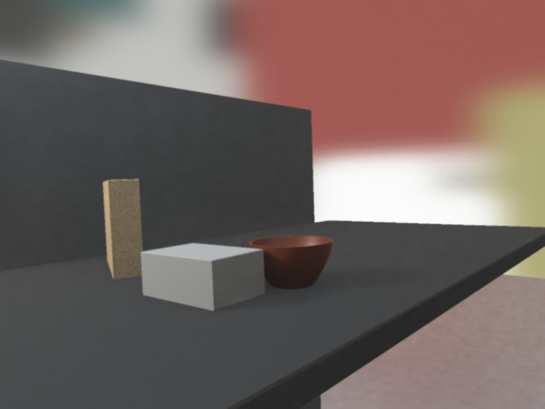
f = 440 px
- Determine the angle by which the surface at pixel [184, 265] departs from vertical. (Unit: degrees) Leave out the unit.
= 0
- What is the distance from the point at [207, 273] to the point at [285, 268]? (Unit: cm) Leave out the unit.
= 10.8
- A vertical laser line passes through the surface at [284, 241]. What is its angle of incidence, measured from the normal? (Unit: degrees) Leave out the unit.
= 78
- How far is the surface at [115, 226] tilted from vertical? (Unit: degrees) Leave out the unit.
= 0
